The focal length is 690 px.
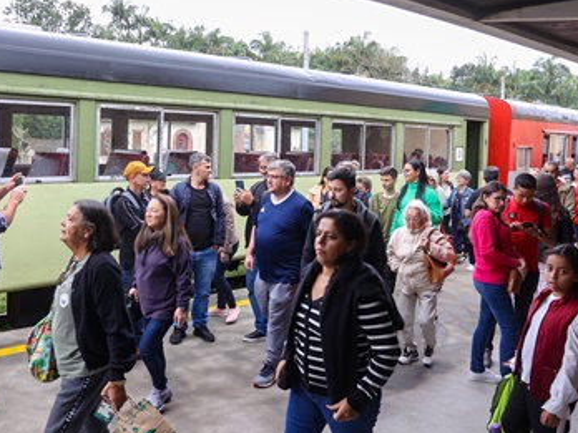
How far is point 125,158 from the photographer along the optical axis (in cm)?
750

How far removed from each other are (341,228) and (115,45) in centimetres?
508

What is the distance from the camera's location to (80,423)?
10.8 feet

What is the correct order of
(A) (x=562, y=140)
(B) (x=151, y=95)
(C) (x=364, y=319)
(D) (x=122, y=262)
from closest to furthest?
(C) (x=364, y=319), (D) (x=122, y=262), (B) (x=151, y=95), (A) (x=562, y=140)

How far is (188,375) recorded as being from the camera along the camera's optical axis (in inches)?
223

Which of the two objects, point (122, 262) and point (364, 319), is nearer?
point (364, 319)

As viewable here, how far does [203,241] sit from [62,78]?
2169 mm

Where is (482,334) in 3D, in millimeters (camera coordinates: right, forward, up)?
(1560, 5857, -962)

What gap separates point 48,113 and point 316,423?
15.9 feet

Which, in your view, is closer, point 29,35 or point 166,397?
point 166,397

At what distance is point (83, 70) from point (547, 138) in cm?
1283

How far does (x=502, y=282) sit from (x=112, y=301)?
11.0ft

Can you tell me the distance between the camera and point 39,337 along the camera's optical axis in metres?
3.47

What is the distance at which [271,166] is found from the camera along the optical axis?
17.3 feet

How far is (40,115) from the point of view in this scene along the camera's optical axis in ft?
21.9

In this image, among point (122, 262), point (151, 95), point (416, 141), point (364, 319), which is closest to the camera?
point (364, 319)

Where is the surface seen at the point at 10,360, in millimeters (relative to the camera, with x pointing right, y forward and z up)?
(-2389, 5741, -1243)

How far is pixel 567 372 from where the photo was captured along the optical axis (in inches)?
139

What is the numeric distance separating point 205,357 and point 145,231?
171 centimetres

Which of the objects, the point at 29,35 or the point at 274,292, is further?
the point at 29,35

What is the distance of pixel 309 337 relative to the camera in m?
3.03

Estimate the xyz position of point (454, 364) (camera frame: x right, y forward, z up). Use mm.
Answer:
(1451, 6356, -1314)

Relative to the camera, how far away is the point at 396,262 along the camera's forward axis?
6.24 metres
